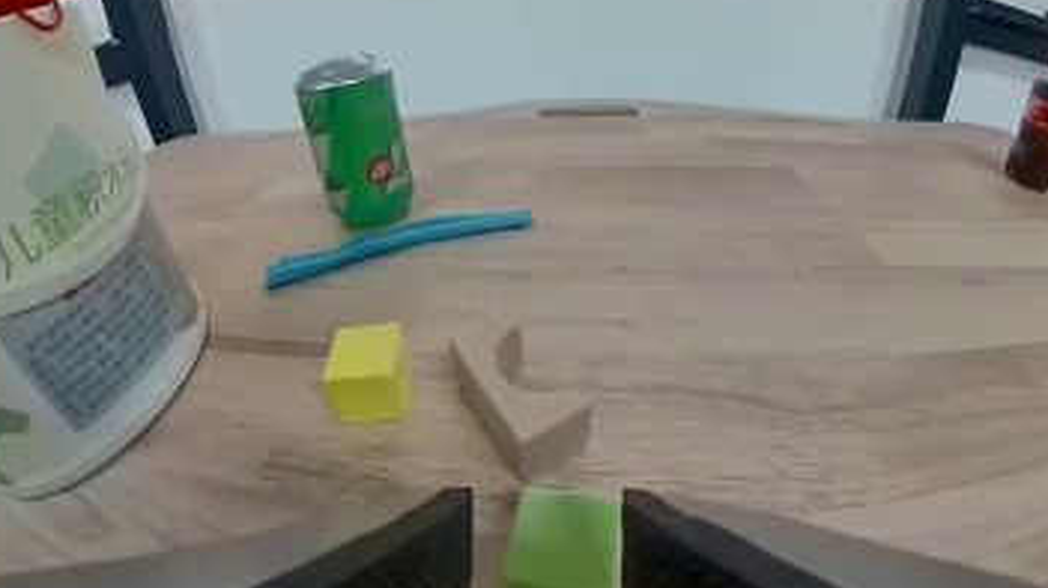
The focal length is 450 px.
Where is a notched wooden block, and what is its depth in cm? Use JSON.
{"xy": [535, 434], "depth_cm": 14.6}
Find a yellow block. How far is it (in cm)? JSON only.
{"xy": [368, 368], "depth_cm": 17.2}
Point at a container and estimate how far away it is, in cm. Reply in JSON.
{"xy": [347, 102], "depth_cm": 26.1}
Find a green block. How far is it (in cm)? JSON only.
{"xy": [562, 553], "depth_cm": 11.1}
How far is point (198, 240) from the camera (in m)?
0.330
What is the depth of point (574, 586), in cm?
10.3
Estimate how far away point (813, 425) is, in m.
0.168
